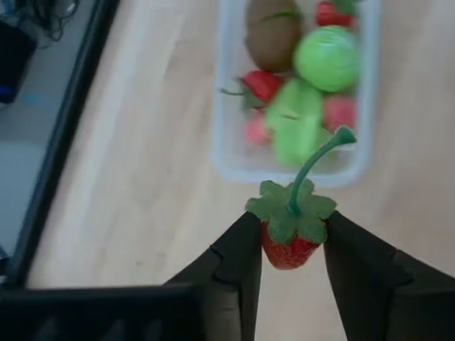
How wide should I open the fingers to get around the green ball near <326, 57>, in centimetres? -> Approximately 4.7 centimetres
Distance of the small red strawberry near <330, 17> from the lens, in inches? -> Approximately 9.3 inches
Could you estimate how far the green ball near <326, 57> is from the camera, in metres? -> Approximately 0.219 metres
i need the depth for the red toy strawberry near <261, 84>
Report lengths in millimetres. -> Approximately 250 millimetres
